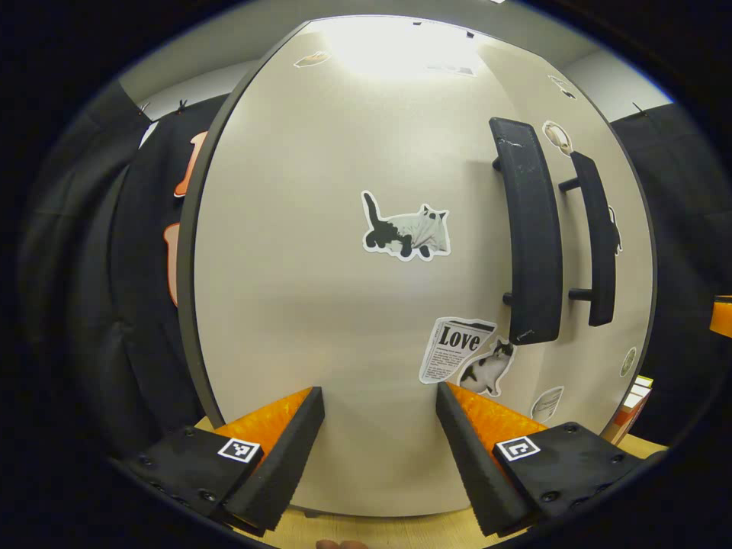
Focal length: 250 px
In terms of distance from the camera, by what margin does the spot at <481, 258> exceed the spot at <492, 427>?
about 6.3cm
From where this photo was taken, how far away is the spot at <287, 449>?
about 7.4cm
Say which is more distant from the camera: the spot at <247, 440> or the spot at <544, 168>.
the spot at <544, 168>
